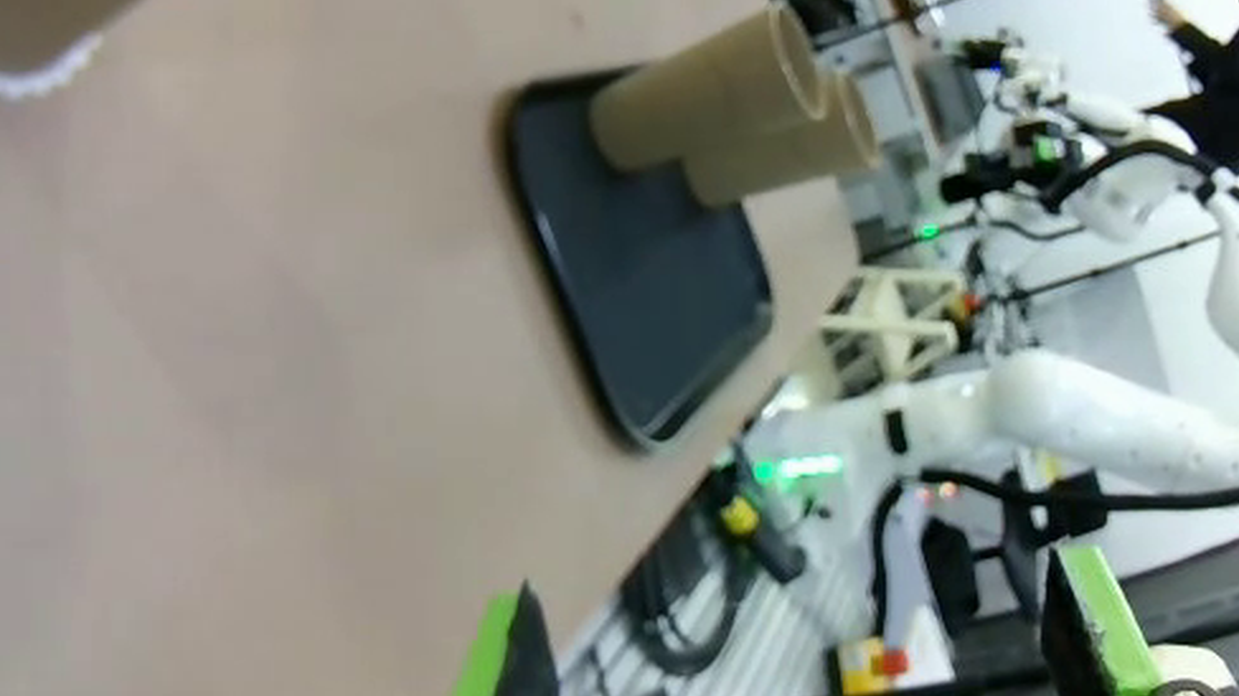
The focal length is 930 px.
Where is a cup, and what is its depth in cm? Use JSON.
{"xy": [747, 82], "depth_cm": 62.1}
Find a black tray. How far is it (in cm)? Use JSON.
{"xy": [661, 285], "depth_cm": 70.6}
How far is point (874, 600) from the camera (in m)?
1.23
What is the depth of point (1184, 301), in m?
2.61
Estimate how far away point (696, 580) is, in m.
0.89
